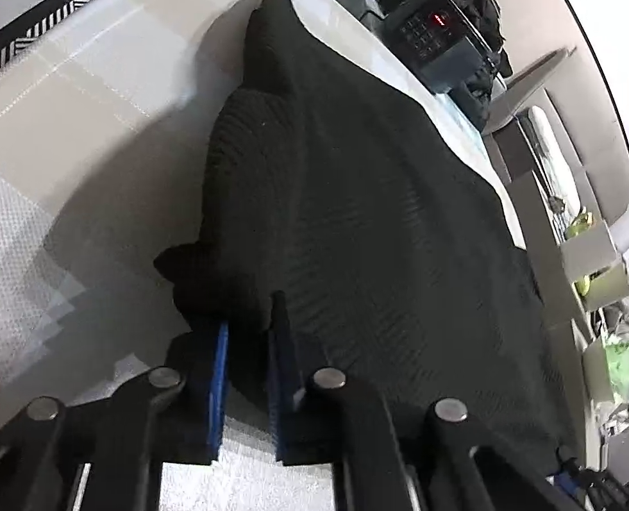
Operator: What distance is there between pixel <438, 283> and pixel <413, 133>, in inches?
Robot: Somewhere around 6.5 in.
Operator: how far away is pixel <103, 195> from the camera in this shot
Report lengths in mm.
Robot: 147 mm, roughly.
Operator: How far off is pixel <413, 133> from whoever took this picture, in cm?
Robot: Depth: 38.4 cm.
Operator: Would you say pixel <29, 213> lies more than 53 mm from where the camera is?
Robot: yes
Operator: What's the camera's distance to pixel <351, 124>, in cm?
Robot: 30.5 cm, roughly.
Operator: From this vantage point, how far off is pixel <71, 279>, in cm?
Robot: About 12.5 cm.
